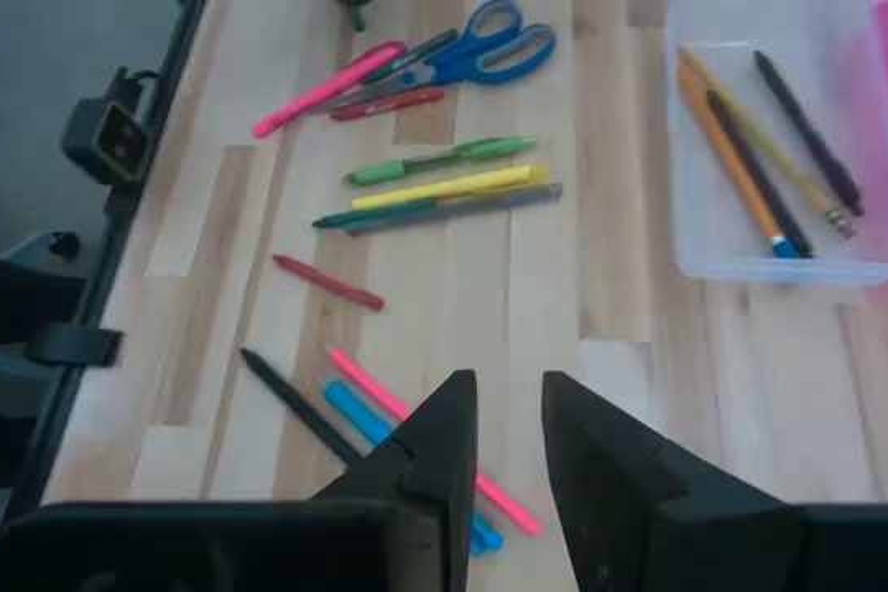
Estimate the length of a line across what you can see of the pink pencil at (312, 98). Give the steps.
Real span ~ 13.4 cm
Opposite edges: (256, 135), (399, 43)
Span in pixels = sqrt((399 - 256)**2 + (135 - 43)**2) = 170 px
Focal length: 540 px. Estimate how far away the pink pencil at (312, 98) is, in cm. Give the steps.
Distance = focal length * real span / span in pixels = 540 * 13.4 / 170 = 42.6 cm
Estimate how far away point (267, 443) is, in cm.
32.0
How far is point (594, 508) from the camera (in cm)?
7.6
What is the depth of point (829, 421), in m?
0.299
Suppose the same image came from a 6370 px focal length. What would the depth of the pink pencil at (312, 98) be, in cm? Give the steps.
Distance = focal length * real span / span in pixels = 6370 * 13.4 / 170 = 502.1 cm
